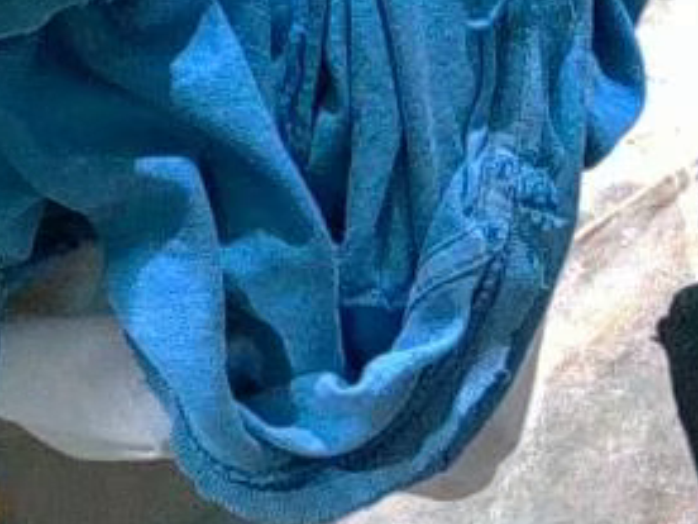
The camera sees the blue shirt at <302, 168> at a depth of 23 cm.
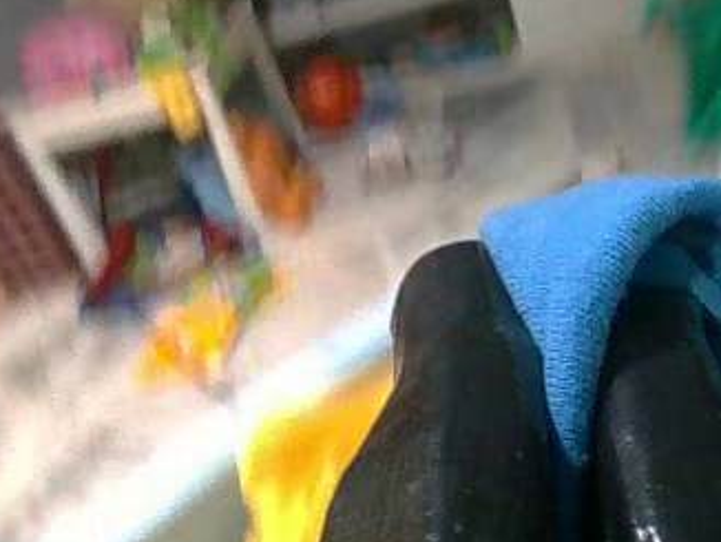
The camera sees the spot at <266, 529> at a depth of 40 cm.
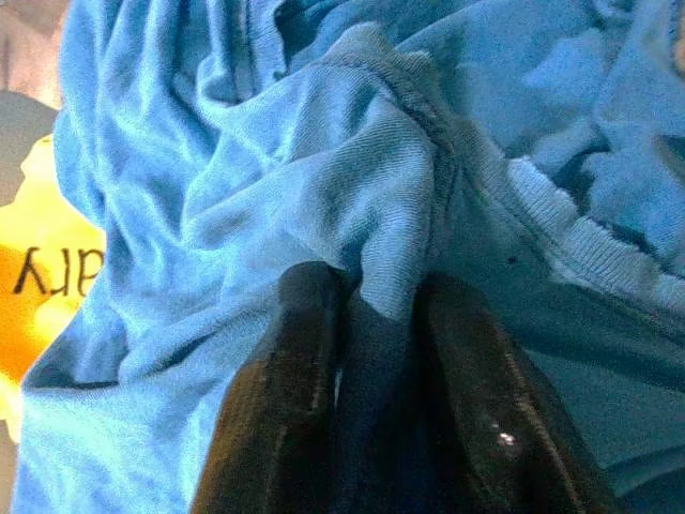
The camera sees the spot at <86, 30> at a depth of 15 cm.
